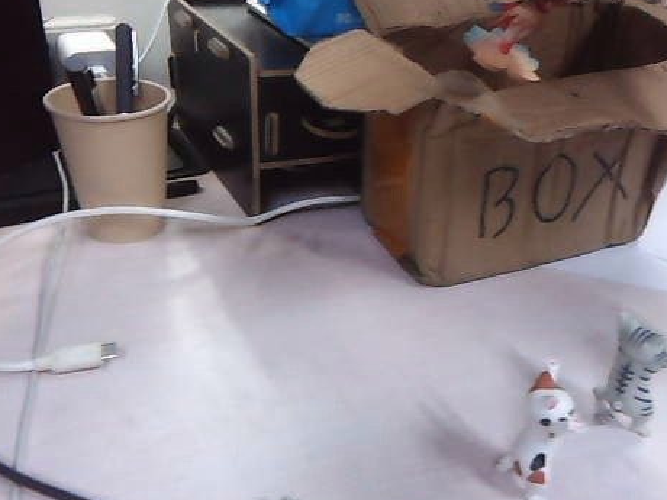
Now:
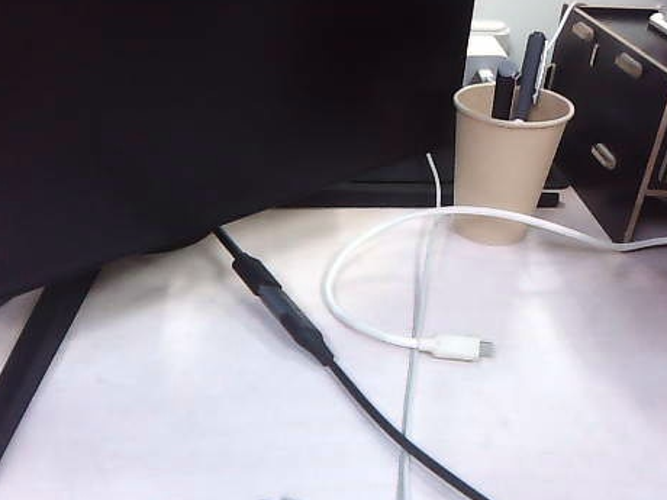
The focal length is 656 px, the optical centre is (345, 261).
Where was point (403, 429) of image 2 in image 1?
[14, 460]
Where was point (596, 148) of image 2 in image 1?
[216, 131]
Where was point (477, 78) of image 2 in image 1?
[85, 76]
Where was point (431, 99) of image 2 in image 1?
[18, 103]
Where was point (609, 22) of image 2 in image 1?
[208, 8]
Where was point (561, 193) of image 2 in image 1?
[201, 179]
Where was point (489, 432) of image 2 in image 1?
[112, 434]
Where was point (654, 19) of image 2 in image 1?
[250, 2]
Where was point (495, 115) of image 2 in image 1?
[89, 112]
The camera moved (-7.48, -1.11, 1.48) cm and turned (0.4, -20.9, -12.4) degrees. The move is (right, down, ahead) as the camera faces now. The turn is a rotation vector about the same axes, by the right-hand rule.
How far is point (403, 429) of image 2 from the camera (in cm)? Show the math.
Same point in image 1: (14, 460)
Lens distortion: small
Without the rotation = (14, 460) rotated by (-0.4, 20.9, 12.4) degrees = (245, 399)
Disparity in x = 245 - 403 = -158 px
Pixels from centre = 245 - 345 = -100 px
Depth = (focal length × move right - pixels from centre × move ahead) / disparity = (656 × (-7.48) - (-100) × 1.48) / (-158) = (-4906.88 - (-148)) / (-158) = -4758.88 / (-158) = 30.1 cm
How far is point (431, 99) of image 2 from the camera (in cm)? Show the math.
Same point in image 1: (18, 103)
Lens distortion: small
Without the rotation = (18, 103) rotated by (-0.4, 20.9, 12.4) degrees = (315, 86)
Disparity in x = 315 - 431 = -116 px
Pixels from centre = 315 - 345 = -30 px
Depth = (focal length × move right - pixels from centre × move ahead) / disparity = (656 × (-7.48) - (-30) × 1.48) / (-116) = (-4906.88 - (-44.4)) / (-116) = -4862.48 / (-116) = 41.9 cm
